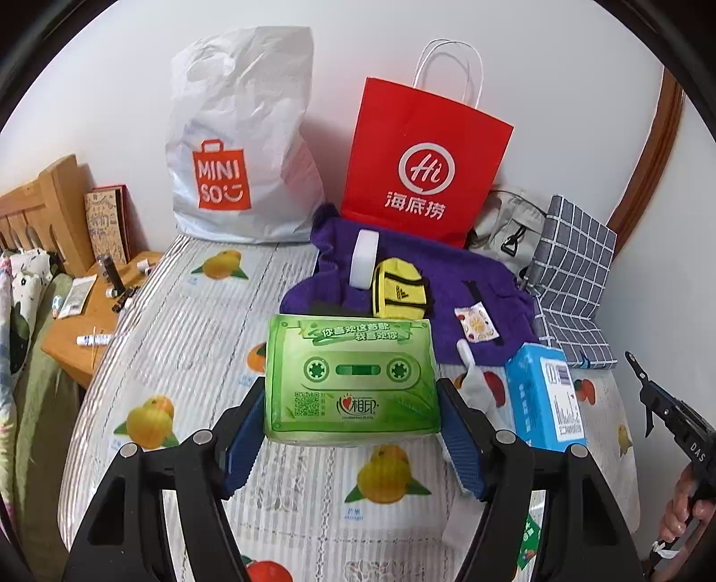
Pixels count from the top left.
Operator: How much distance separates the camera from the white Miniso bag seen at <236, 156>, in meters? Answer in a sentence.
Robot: In camera coordinates, the white Miniso bag seen at <236, 156> has a depth of 0.267m.
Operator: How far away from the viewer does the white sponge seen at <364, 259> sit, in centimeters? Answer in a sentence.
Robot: The white sponge seen at <364, 259> lies at roughly 34.5cm from the camera.
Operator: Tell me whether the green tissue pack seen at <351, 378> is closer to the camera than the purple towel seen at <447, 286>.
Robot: Yes
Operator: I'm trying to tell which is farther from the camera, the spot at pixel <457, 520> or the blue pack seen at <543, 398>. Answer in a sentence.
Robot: Measured from the camera, the farther of the spot at pixel <457, 520> and the blue pack seen at <543, 398> is the blue pack seen at <543, 398>.
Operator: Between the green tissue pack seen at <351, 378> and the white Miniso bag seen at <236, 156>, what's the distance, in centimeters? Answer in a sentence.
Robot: Going straight from the green tissue pack seen at <351, 378> to the white Miniso bag seen at <236, 156> covers 29.9cm.
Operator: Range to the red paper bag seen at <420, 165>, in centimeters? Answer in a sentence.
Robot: The red paper bag seen at <420, 165> is at a depth of 35.5cm.
